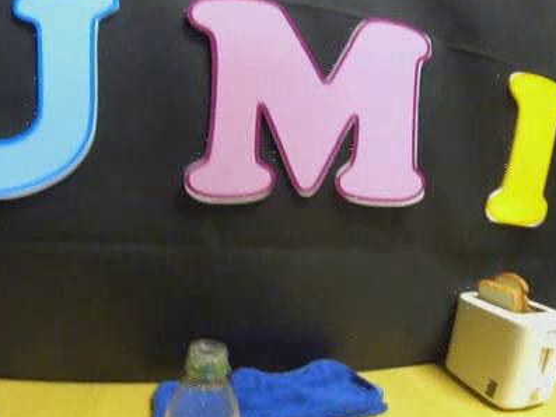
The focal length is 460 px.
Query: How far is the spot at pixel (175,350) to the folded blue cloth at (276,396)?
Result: Around 17.3 cm.
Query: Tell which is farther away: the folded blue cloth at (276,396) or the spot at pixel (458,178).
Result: The spot at pixel (458,178).
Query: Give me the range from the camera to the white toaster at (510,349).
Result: Around 60.8 cm.
